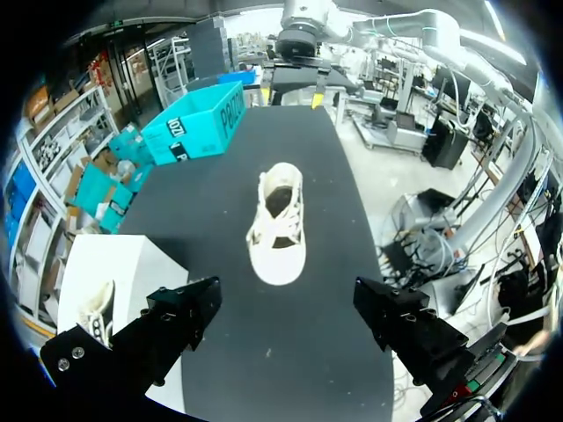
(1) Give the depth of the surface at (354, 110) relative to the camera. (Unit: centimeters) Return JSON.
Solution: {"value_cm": 238.2}
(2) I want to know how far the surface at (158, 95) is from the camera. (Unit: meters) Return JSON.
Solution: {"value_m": 2.546}
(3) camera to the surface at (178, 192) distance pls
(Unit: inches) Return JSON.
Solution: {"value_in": 18.1}
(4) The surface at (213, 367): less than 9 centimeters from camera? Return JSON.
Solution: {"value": false}
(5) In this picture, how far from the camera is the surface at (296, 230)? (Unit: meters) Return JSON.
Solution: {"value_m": 0.297}
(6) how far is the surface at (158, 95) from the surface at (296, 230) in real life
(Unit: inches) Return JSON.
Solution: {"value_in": 169.6}
